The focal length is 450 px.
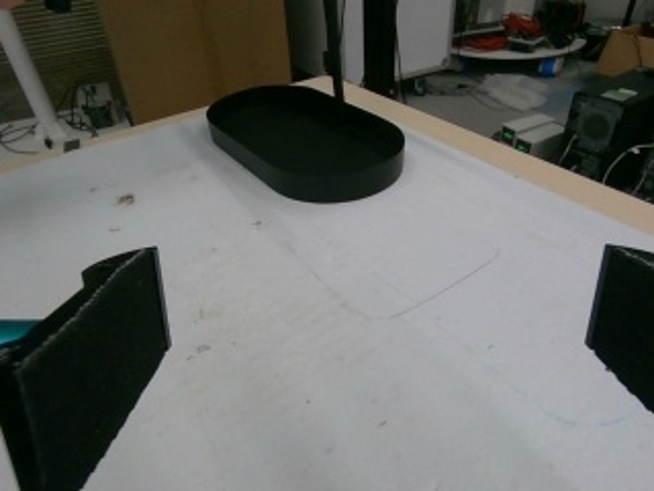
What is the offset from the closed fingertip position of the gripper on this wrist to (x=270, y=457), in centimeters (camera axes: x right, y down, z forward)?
(-3.9, 10.5, 12.1)

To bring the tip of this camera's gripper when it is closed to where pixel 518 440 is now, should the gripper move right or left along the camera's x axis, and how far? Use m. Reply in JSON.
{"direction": "right", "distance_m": 0.091}

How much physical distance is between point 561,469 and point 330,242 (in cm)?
22.7

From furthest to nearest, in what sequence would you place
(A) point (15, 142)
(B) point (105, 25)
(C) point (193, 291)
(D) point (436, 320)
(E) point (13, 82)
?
(E) point (13, 82) → (A) point (15, 142) → (B) point (105, 25) → (C) point (193, 291) → (D) point (436, 320)

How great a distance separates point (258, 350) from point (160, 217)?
0.204 m

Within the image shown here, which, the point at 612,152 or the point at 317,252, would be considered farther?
the point at 612,152

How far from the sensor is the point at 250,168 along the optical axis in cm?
48.2

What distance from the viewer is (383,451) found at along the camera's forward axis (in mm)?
232

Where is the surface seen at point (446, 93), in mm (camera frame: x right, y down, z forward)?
(673, -858, 2493)

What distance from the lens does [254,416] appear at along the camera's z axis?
25.3cm

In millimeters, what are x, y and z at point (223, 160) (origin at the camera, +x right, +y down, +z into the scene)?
(-120, -99, 519)

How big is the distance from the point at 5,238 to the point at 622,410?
0.509m

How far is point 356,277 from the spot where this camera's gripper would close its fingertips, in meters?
0.230

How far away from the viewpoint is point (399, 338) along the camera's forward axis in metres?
0.290

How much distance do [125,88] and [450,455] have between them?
2.156 m

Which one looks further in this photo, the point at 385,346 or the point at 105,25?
the point at 105,25

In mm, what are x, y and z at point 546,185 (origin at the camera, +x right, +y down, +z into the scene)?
(225, -62, 453)

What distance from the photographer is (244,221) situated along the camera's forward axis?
16.21 inches

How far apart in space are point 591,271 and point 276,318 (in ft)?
0.771

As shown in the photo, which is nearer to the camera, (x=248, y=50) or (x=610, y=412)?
(x=610, y=412)

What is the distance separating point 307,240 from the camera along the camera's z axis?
1.254ft

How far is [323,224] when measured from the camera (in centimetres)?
40.1

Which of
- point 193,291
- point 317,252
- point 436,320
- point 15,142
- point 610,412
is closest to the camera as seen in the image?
point 610,412

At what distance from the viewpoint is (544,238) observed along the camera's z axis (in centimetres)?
36.4

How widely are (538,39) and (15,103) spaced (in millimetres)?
3061

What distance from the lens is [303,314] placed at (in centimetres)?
31.4

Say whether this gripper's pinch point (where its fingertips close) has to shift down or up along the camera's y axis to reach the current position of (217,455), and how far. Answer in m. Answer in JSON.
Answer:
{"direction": "down", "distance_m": 0.105}
